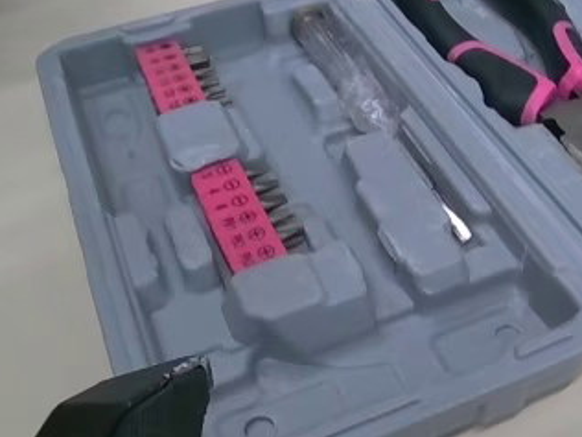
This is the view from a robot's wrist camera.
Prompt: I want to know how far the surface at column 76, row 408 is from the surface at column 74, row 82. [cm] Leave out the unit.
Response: 22.4

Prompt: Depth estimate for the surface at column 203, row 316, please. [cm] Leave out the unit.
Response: 19.6

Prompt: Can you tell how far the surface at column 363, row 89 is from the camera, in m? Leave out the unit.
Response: 0.254

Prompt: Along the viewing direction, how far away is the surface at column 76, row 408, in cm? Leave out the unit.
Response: 7.7

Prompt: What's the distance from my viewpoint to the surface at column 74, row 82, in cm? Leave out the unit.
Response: 28.3

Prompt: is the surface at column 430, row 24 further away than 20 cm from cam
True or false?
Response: true

